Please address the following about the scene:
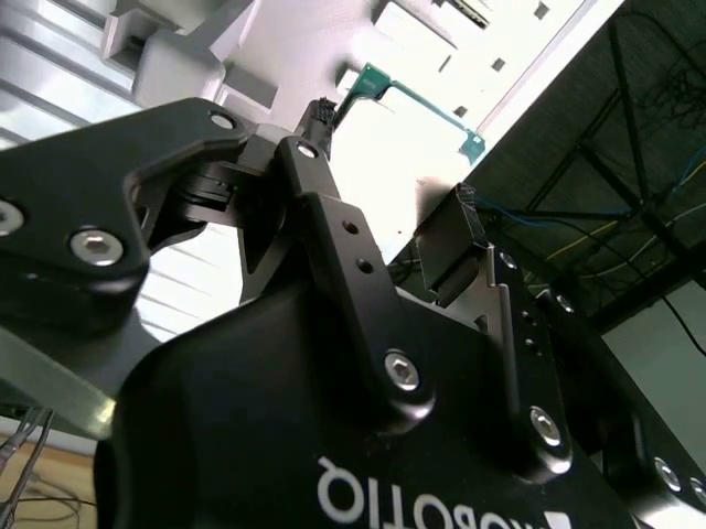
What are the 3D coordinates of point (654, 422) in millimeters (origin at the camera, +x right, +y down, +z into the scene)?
(72, 38, 102)

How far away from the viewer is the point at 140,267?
6.4 cm

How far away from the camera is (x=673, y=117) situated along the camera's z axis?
1189 millimetres

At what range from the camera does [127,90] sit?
308 millimetres

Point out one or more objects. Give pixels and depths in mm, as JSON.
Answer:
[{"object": "cpu", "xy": [408, 122], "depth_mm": 138}]

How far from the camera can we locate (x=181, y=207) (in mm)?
109

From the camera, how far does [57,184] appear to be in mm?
67

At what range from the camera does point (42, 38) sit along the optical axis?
283 millimetres

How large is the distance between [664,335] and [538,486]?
136.5 centimetres

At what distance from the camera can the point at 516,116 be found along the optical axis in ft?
1.08

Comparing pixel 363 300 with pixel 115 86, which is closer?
pixel 363 300

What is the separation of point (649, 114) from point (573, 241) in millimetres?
432

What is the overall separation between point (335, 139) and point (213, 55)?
0.08 m

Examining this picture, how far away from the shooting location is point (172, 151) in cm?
8.8

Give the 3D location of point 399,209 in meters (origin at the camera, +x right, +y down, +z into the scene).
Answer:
(0.018, -0.019, 0.159)

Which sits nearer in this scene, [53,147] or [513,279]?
[53,147]

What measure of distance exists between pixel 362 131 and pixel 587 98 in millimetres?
1229
